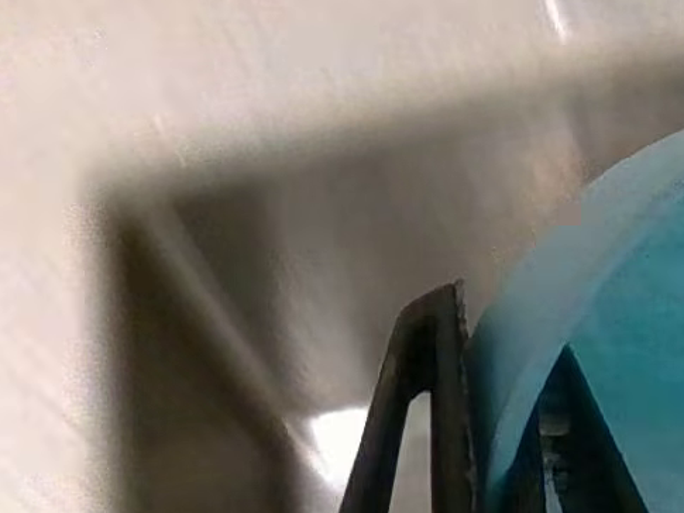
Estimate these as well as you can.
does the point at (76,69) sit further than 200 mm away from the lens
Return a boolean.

true

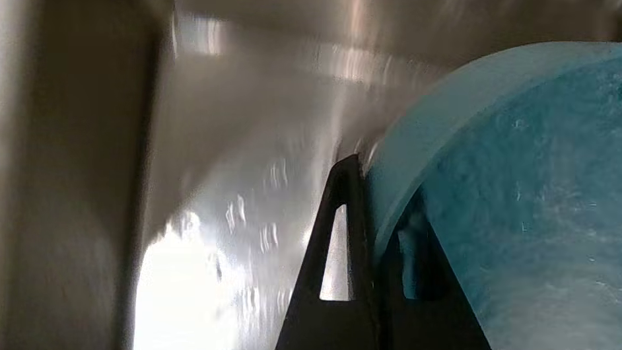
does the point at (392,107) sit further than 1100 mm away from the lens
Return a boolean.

false

